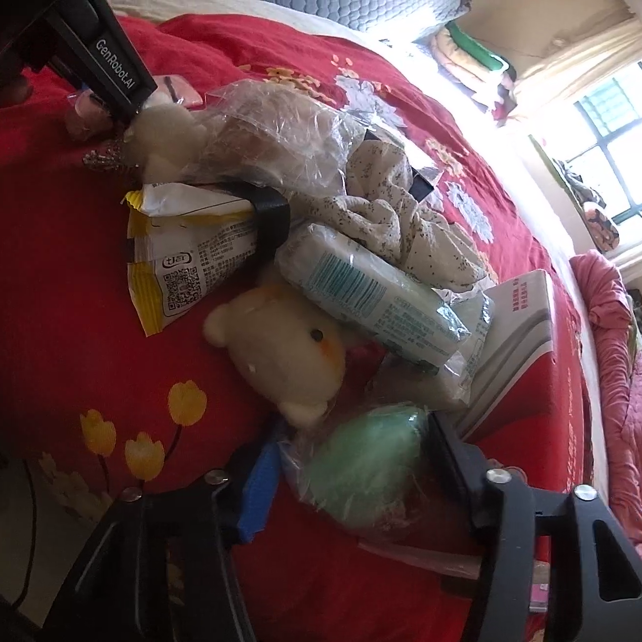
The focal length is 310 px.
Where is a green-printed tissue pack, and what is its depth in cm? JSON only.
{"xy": [367, 292], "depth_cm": 9.9}
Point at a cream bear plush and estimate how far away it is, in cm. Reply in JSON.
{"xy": [288, 351], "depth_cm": 10.4}
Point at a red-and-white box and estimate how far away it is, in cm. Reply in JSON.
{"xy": [515, 341], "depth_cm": 14.1}
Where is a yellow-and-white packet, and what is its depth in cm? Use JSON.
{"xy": [189, 257], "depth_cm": 9.7}
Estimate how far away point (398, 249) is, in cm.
11.0
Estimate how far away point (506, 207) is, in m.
0.526
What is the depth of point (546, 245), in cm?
73.4
